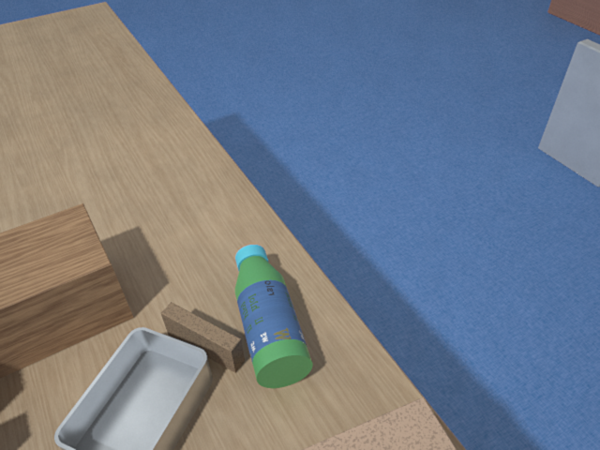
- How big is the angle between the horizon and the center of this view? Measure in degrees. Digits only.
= 45
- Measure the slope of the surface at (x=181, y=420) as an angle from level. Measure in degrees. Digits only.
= 90
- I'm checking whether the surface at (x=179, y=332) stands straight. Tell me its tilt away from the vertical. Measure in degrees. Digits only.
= 0
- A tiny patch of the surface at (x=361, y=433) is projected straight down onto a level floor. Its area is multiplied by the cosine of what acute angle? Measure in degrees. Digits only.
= 0
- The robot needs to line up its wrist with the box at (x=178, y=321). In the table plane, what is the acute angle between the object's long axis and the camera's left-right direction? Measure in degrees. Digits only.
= 31
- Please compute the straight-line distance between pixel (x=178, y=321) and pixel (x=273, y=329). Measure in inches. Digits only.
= 3
